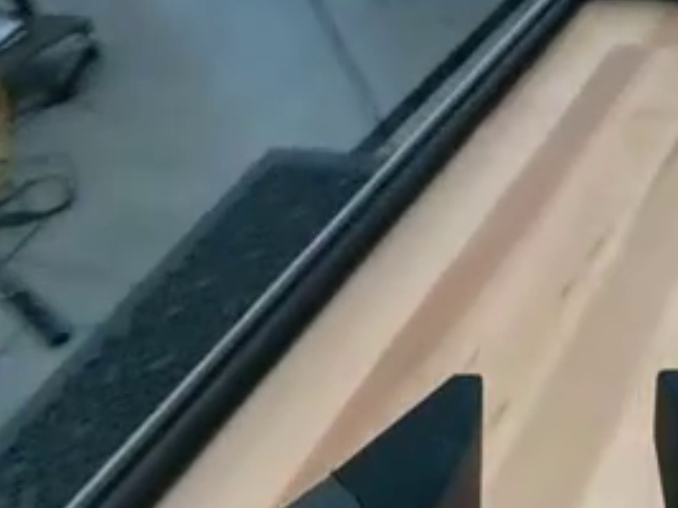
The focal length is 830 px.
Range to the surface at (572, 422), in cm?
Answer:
36.7 cm
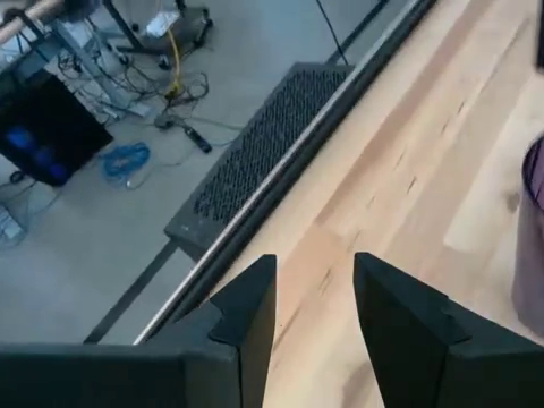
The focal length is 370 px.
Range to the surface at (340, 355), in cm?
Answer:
31.4 cm
